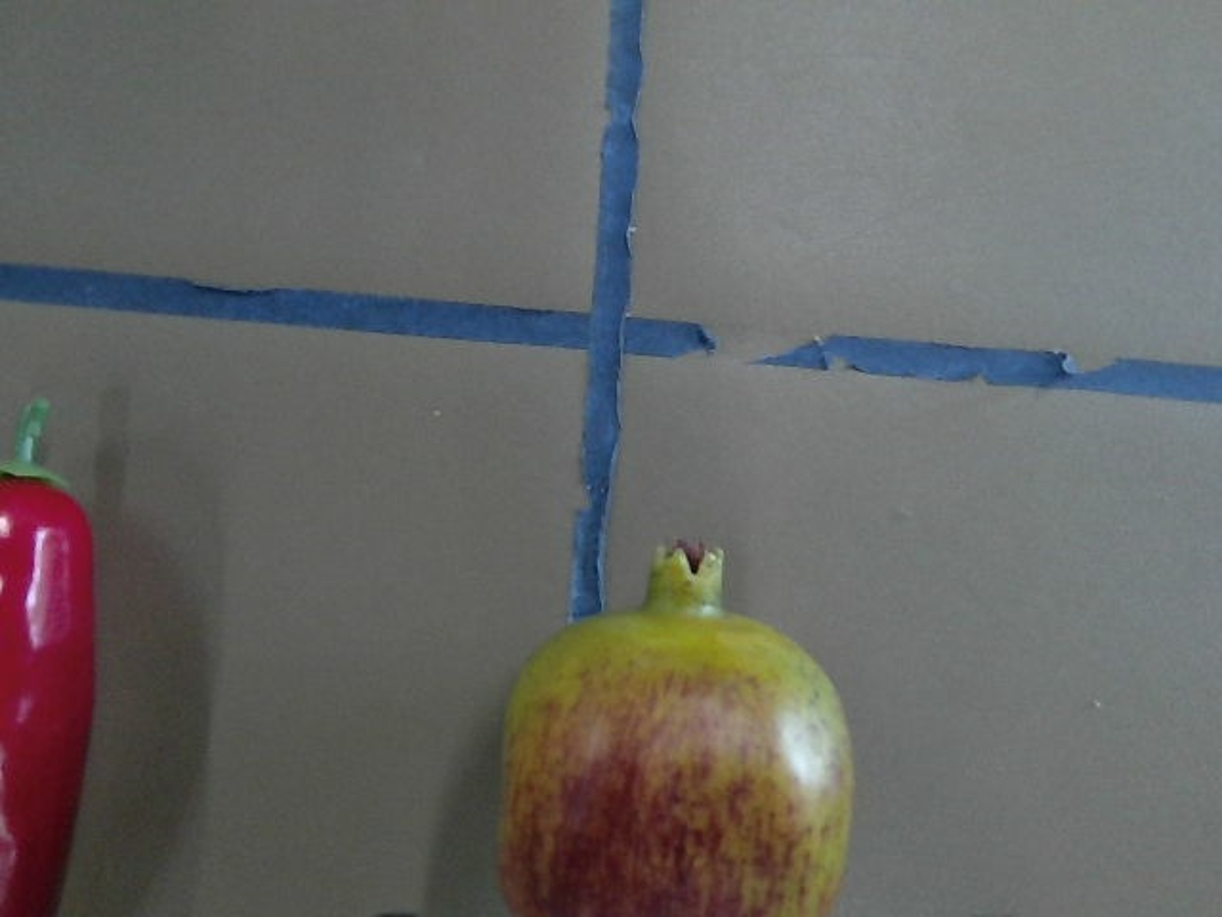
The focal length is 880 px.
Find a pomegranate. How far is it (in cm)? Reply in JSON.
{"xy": [678, 765], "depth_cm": 15.3}
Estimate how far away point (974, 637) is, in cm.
23.2
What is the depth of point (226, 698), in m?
0.221
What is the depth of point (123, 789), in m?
0.217
